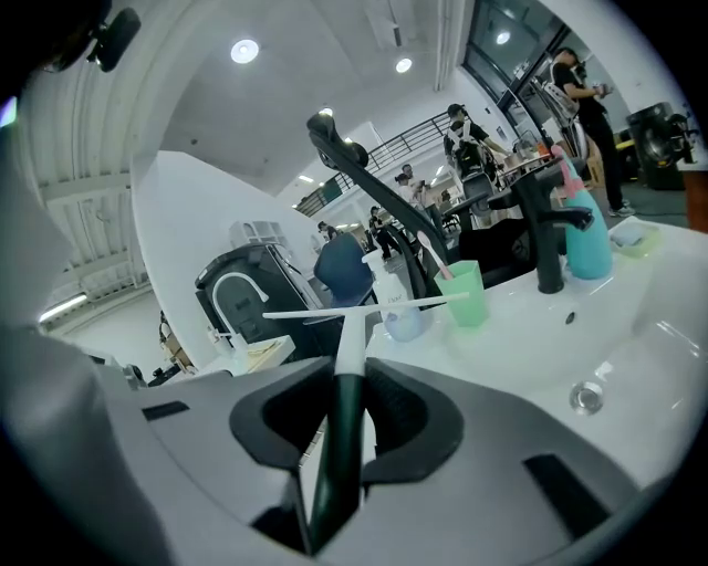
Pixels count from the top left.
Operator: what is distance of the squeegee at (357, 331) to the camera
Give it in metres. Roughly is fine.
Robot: 0.13 m
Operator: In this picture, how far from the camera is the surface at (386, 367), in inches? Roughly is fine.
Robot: 3 in
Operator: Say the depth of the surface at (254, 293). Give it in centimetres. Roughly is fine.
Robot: 90 cm
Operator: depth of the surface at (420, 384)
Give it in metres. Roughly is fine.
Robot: 0.06 m
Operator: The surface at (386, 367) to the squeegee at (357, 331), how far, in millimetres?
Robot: 48 mm
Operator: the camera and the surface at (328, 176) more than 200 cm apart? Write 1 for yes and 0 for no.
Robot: 1
